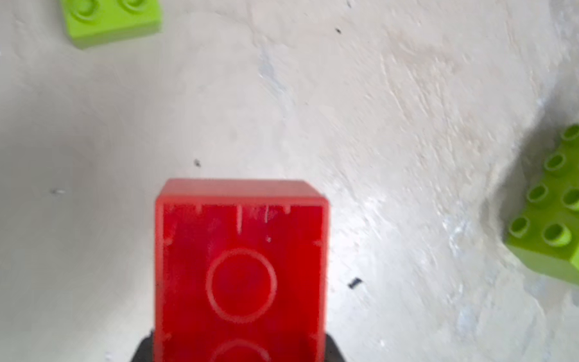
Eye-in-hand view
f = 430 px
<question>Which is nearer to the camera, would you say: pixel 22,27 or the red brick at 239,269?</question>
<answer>The red brick at 239,269.</answer>
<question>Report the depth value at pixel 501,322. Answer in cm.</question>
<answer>About 21.4 cm.</answer>
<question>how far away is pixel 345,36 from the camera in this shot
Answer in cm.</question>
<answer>About 18.1 cm.</answer>
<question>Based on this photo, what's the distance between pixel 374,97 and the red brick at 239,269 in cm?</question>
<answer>About 12.6 cm.</answer>
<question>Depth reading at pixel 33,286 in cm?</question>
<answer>About 14.9 cm.</answer>
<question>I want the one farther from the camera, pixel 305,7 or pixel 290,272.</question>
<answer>Pixel 305,7.</answer>
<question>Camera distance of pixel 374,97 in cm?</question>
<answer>About 18.8 cm.</answer>
